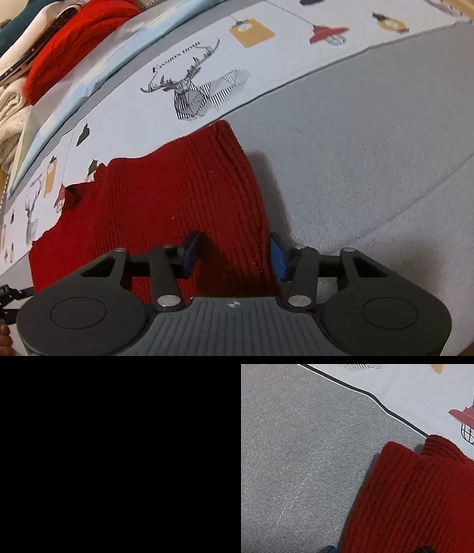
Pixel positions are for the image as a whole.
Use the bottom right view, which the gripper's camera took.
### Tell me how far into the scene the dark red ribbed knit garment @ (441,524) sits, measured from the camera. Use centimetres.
16.7

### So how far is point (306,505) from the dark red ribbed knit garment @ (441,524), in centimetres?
11.0

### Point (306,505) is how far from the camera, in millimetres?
172

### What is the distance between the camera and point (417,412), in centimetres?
25.4

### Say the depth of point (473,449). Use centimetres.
27.0

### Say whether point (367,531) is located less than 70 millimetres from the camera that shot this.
No.

